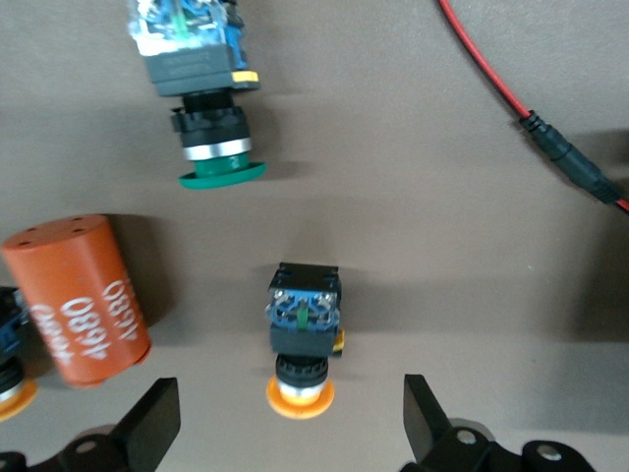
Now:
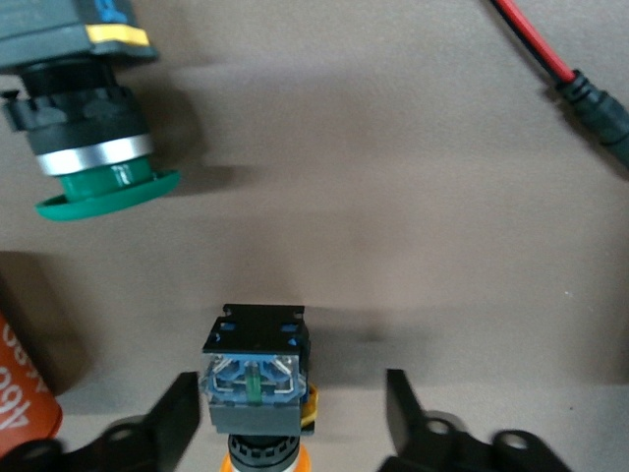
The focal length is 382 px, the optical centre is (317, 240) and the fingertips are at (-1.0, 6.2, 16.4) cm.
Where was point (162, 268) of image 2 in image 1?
[239, 232]
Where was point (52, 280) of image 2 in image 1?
[158, 238]
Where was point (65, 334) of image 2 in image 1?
[159, 280]
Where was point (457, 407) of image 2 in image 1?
[447, 355]
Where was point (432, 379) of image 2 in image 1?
[429, 330]
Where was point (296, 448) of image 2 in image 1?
[325, 373]
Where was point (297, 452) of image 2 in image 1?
[326, 376]
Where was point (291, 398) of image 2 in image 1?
[328, 327]
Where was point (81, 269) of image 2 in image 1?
[180, 231]
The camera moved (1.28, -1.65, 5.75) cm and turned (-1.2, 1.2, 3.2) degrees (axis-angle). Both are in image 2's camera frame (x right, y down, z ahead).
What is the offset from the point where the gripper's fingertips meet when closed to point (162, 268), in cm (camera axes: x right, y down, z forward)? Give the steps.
Match in image 1: (239, 232)
Lens distortion: small
Corrected for the turn = (239, 232) rotated by (1.2, -1.2, -3.2) degrees = (230, 229)
Shift in x = 230 - 162 = 68 px
Pixels from centre = 230 - 317 = -87 px
Depth = (focal length * move right - pixels from centre * move ahead) / shift = (382 * 1.28 - (-87) * 5.75) / 68 = (488.96 - (-500.25)) / 68 = 989.21 / 68 = 14.5 cm
Right of the camera = (x - centre x) * depth / focal length = (162 - 317) * 14.5 / 382 = -5.9 cm
Down from the camera = (y - centre y) * depth / focal length = (268 - 240) * 14.5 / 382 = 1.1 cm
From the fingertips = (right, down, depth) - fingertips = (-5.9, 1.1, 14.5) - (-1.0, 6.2, 16.4) = (-4.9, -5.1, -1.9) cm
If I closed now, would that point be between the fingertips? no
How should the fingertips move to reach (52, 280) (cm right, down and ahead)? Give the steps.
Match in image 1: (158, 238)
Lens distortion: small
Corrected for the turn = (158, 238) rotated by (1.2, -1.2, -3.2) degrees = (148, 239)
Shift in x = 148 - 52 = 96 px
Pixels from centre = 148 - 317 = -169 px
Depth = (focal length * move right - pixels from centre * move ahead) / shift = (382 * 1.28 - (-169) * 5.75) / 96 = (488.96 - (-971.75)) / 96 = 1460.71 / 96 = 15.2 cm
Right of the camera ~ -10.7 cm
Down from the camera ~ 1.6 cm
From the fingertips = (right, down, depth) - fingertips = (-10.7, 1.6, 15.2) - (-1.0, 6.2, 16.4) = (-9.7, -4.6, -1.2) cm
If I closed now, would that point be between the fingertips? no
